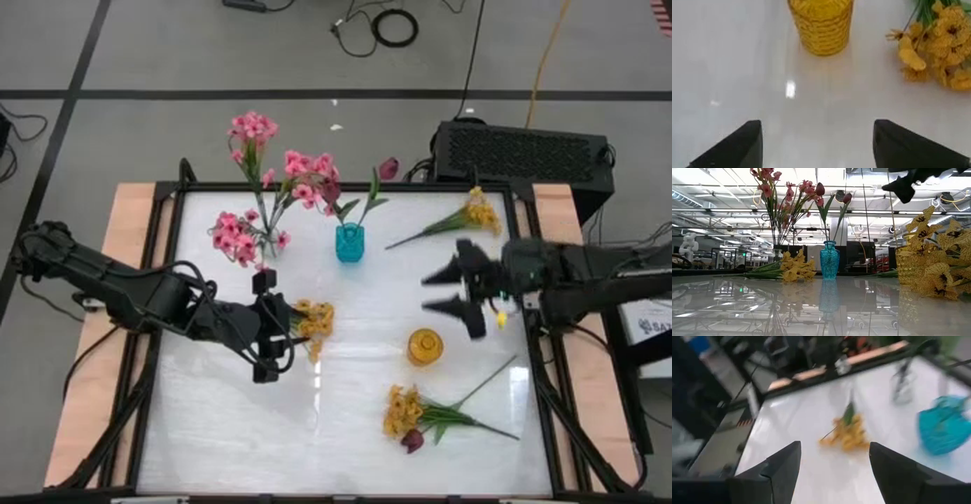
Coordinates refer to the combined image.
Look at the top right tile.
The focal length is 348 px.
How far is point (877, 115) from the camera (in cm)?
37.8
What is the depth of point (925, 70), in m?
0.38
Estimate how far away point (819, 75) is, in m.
0.41
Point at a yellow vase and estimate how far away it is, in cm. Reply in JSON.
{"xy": [821, 8], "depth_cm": 35.7}
